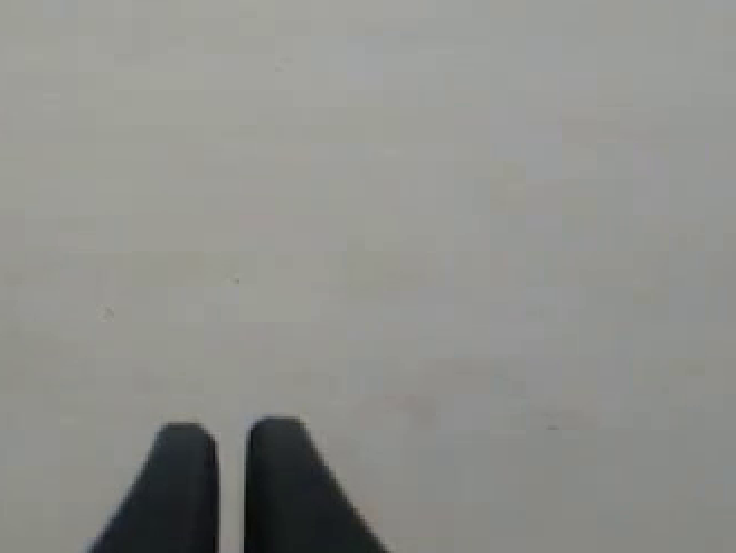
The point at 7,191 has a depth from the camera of 43.8 cm.
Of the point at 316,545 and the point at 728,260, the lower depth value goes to the point at 316,545.
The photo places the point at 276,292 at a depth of 39.0 cm.
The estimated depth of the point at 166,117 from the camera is 47.9 cm.
